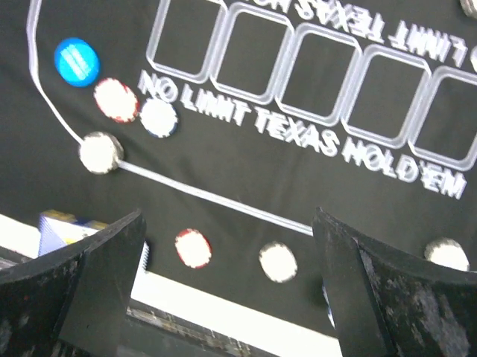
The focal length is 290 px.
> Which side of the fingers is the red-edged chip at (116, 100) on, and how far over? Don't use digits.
left by fourteen centimetres
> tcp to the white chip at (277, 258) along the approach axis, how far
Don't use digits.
seven centimetres
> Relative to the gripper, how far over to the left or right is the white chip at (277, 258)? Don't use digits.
right by five centimetres
